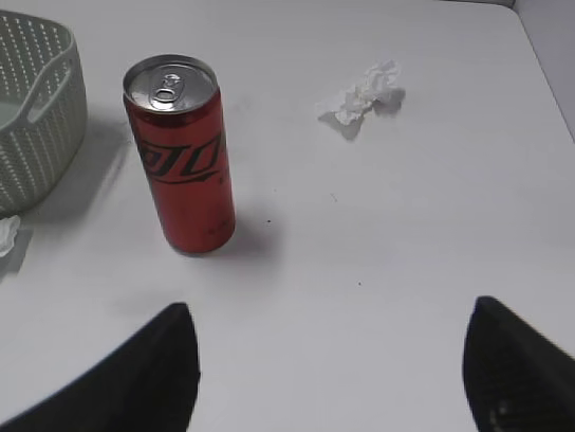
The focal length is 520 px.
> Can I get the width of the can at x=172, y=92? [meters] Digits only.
0.053
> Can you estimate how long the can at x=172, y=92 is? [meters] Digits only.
0.140
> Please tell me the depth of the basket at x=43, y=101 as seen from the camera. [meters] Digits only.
0.388
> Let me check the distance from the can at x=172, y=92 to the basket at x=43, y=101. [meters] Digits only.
0.156
